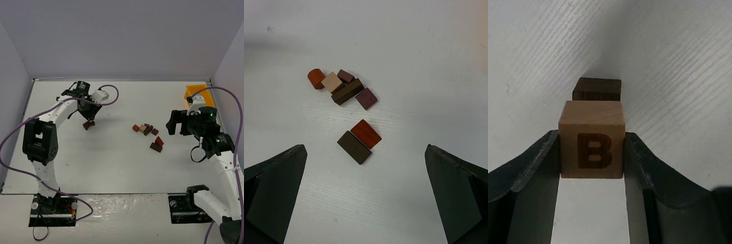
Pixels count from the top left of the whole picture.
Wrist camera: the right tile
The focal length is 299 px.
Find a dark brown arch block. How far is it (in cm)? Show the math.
Location: (597, 87)
Edges: (574, 88), (621, 88)
Size in pixels = 621 − 574 = 47 px
Physical size ≈ 2.9 cm
Distance = focal length × physical size / size in pixels = 299 × 2.9 / 47 = 18.4 cm
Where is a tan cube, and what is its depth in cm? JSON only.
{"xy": [591, 144], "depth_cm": 13.6}
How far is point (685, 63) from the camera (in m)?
0.200
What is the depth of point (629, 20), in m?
0.192
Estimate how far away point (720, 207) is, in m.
0.035
